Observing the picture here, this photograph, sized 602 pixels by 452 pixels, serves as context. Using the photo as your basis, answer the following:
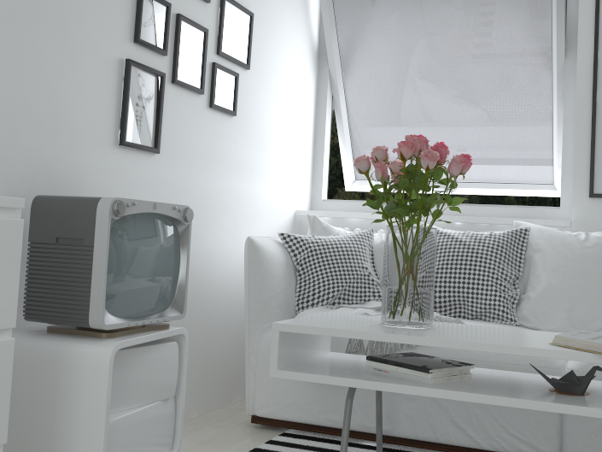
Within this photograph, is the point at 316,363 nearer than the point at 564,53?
Yes

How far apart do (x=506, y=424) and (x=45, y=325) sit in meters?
1.58

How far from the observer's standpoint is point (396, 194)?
2.44m

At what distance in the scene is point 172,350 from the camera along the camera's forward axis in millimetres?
2313

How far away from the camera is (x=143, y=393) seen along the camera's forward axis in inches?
86.8

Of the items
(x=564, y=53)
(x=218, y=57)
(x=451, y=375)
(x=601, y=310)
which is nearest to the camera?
(x=451, y=375)

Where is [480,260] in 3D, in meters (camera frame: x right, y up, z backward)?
(0.78, -0.15, -3.28)

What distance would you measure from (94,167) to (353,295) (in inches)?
51.3

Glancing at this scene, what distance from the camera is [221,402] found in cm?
344

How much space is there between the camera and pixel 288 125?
3968mm

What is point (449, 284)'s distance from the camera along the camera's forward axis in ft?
10.8

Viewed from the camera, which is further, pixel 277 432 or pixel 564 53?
pixel 564 53

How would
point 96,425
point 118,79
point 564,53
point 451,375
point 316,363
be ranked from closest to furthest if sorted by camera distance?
point 96,425, point 451,375, point 316,363, point 118,79, point 564,53

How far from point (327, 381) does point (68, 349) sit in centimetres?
72

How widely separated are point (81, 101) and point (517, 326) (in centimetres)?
189

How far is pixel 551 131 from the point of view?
402cm

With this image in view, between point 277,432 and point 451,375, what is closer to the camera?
point 451,375

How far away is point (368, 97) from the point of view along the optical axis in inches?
170

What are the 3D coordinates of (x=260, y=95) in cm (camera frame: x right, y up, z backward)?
(-19, 63, -366)

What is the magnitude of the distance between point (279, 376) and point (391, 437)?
80 centimetres

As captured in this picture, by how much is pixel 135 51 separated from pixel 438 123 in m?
2.05

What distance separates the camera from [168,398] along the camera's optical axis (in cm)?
233

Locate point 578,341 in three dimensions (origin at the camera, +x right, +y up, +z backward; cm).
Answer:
(74, -31, -199)
